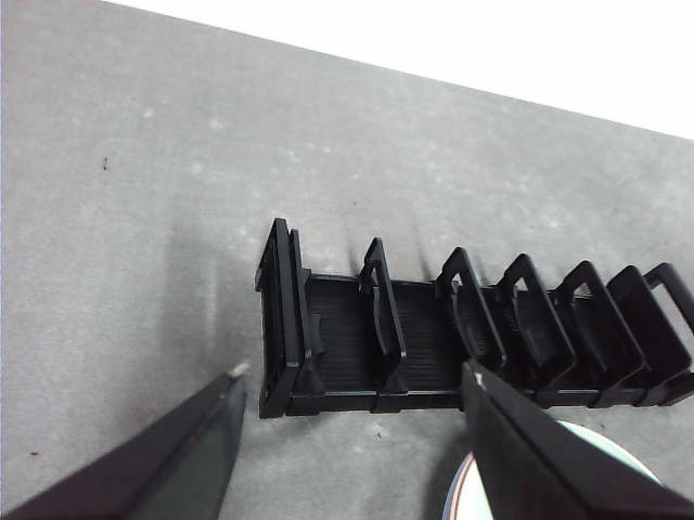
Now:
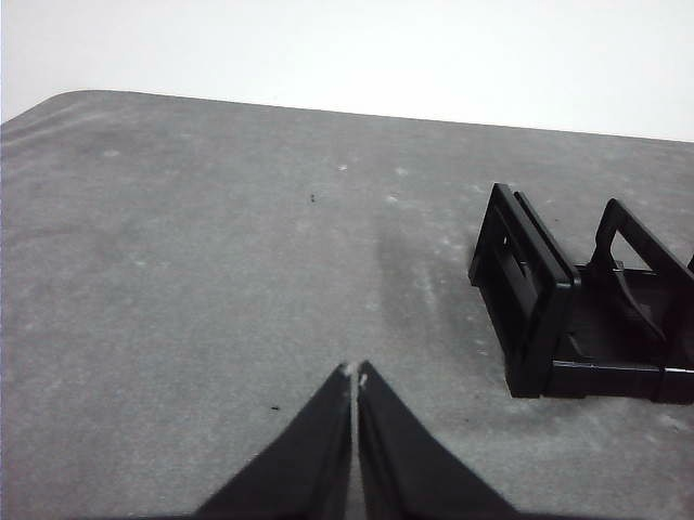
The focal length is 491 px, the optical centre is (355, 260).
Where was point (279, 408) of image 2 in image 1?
[38, 454]
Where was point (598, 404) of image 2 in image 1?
[325, 421]
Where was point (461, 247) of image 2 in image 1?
[255, 241]
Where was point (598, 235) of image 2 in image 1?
[365, 258]
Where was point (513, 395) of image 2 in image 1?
[260, 417]
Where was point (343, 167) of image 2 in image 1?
[148, 113]
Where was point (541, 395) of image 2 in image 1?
[284, 414]
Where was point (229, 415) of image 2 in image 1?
out of view
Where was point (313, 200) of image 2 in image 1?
[106, 168]
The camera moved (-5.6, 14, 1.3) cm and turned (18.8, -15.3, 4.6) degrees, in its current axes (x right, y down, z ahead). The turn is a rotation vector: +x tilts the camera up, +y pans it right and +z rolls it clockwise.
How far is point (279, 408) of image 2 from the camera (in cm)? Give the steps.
Same point in image 1: (38, 454)
Lens distortion: small
With the camera's turn undone = (38, 454) rotated by (-18.8, 15.3, -4.6) degrees = (180, 656)
Shift in y = 656 - 408 = 248 px
Pixels from centre = 656 - 260 = 396 px
Depth = (focal length * move down - pixels from centre * move ahead) / shift = (491 * 14 - 396 * 1.3) / 248 = (6874 - 514.8) / 248 = 6359.2 / 248 = 25.6 cm
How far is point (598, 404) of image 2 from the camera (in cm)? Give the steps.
Same point in image 1: (325, 421)
Lens distortion: small
With the camera's turn undone = (325, 421) rotated by (-18.8, 15.3, -4.6) degrees = (490, 634)
Shift in y = 634 - 404 = 230 px
Pixels from centre = 634 - 260 = 374 px
Depth = (focal length * move down - pixels from centre * move ahead) / shift = (491 * 14 - 374 * 1.3) / 230 = (6874 - 486.2) / 230 = 6387.8 / 230 = 27.8 cm
